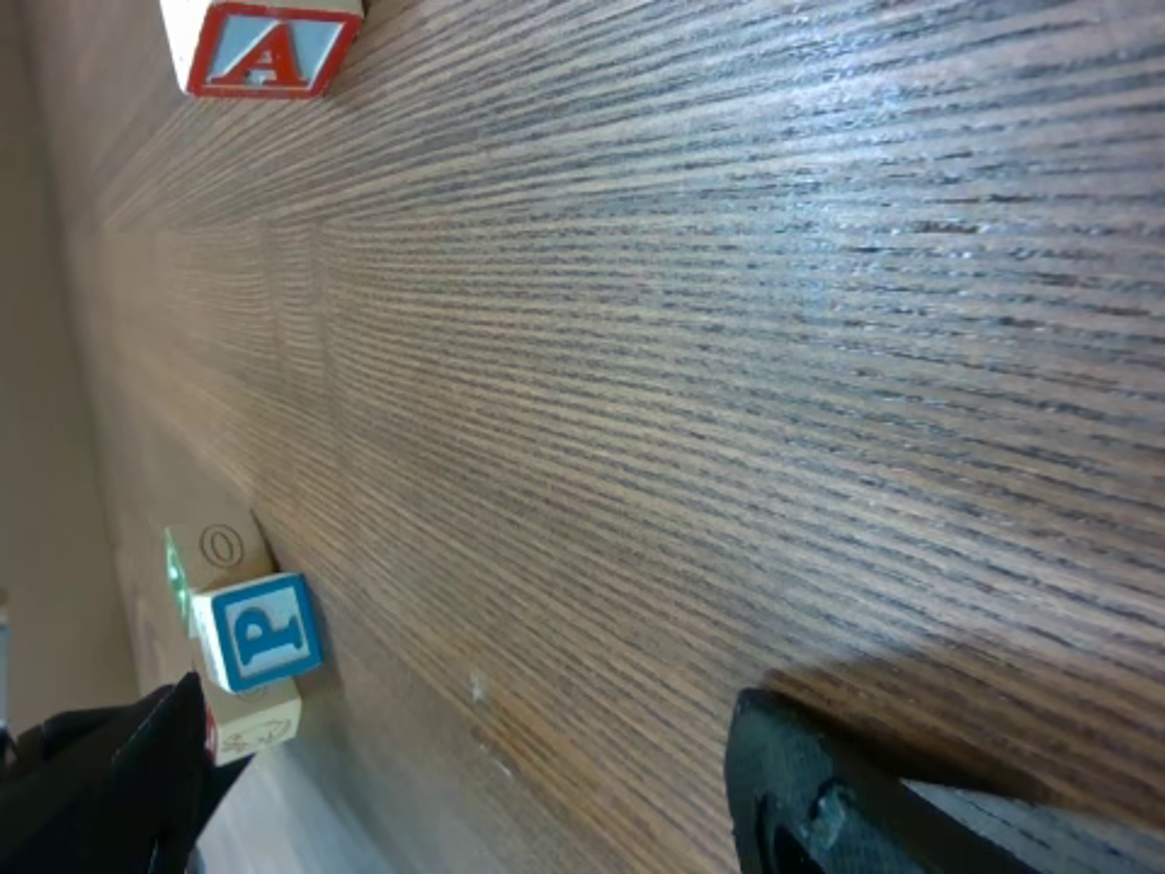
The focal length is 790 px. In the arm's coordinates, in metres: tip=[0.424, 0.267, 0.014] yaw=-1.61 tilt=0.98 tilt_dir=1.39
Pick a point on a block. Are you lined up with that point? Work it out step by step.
Block: at (253, 49)
Where the gripper would land if it went straight down: (642, 650)
Error right in the image ≈ -0.090 m
Error up in the image ≈ 0.086 m
Image right, in the arm's axes = (cos(yaw), sin(yaw)) = (cos(-1.61), sin(-1.61)) = (-0.039, -0.999)
Image up, in the arm's axes = (-sin(yaw), cos(yaw)) = (0.999, -0.039)
Move = error right × image right + error up × image up = -0.090 × (-0.039, -0.999) + 0.086 × (0.999, -0.039) = (0.089, 0.087) m
New position = tip + move = (0.424, 0.267) + (0.089, 0.087) = (0.513, 0.354) m
Distance to move = √(0.089² + 0.087²) = 0.124 m
Lined up (within 0.02 m)? 0.124 ≥ 0.02, so no
